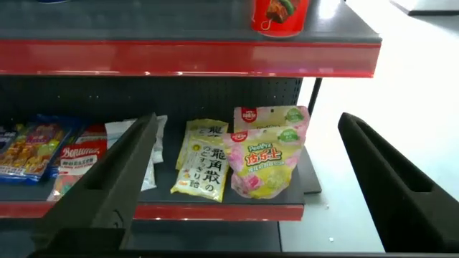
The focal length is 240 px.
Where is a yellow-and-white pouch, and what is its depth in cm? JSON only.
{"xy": [204, 168], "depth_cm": 63.2}
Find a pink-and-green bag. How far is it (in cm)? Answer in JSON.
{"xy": [269, 155], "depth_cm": 52.1}
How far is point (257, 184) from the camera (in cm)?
55.6
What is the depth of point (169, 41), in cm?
27.8
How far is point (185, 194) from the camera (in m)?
0.601
